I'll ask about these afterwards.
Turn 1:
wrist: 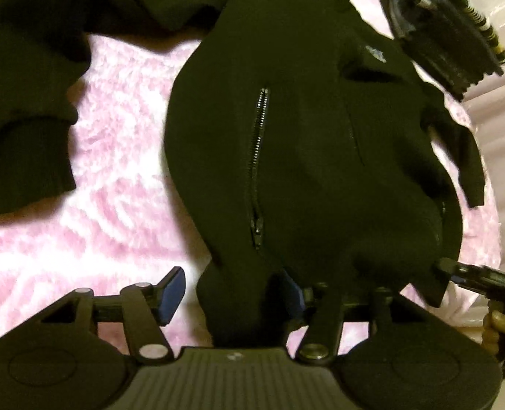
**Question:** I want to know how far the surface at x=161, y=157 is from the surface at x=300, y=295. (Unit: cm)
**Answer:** 14.7 centimetres

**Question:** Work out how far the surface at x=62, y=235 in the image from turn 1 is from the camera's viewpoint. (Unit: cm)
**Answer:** 15.0 centimetres

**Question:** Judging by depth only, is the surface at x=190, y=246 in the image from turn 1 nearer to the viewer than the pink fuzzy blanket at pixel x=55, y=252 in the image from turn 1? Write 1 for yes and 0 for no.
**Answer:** 0

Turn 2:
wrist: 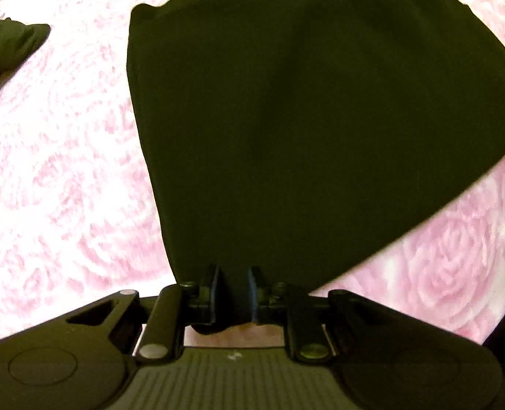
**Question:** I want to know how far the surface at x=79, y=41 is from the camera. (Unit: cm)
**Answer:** 23.1 centimetres

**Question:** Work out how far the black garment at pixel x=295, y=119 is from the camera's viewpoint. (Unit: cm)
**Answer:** 18.4 centimetres

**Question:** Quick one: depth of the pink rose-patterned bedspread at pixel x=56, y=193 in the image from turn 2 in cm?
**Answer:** 19.3 centimetres

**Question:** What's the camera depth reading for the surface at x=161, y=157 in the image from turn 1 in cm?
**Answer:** 19.8 centimetres

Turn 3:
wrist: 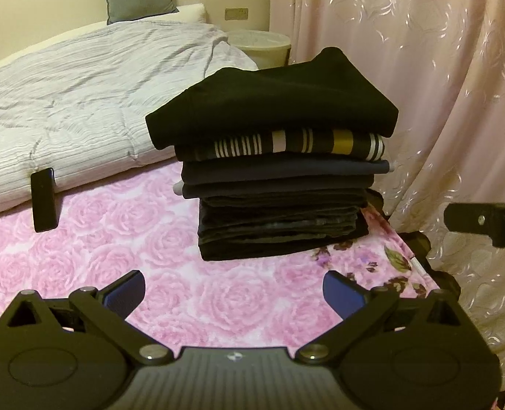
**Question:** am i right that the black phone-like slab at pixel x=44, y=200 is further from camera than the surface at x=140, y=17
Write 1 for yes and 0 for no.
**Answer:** 0

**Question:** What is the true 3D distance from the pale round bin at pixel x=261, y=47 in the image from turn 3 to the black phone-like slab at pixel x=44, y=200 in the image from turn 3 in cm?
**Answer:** 142.1 centimetres

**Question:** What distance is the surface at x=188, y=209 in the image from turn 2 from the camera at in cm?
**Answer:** 17.4 centimetres

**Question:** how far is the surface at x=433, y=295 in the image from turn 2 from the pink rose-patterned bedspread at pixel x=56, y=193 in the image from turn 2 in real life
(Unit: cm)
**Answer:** 31.8 centimetres

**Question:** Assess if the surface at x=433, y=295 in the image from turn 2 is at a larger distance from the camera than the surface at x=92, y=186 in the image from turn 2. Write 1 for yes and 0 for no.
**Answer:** 0

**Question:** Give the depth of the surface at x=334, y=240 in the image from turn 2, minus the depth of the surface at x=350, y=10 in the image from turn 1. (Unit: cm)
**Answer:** -25.7 centimetres

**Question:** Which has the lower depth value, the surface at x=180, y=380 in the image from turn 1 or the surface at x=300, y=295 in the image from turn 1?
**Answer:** The surface at x=180, y=380 in the image from turn 1

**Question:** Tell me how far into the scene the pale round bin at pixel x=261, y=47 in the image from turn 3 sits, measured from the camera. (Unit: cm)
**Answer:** 145.0 centimetres

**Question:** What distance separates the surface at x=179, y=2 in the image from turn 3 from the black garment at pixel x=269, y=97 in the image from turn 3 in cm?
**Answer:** 170.3 centimetres

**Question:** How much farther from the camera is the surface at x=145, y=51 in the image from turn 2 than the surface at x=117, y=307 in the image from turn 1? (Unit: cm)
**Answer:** 11.5 centimetres

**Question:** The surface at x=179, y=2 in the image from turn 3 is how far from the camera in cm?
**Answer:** 142.7 centimetres

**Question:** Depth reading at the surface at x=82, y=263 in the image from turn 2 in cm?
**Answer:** 18.0 centimetres

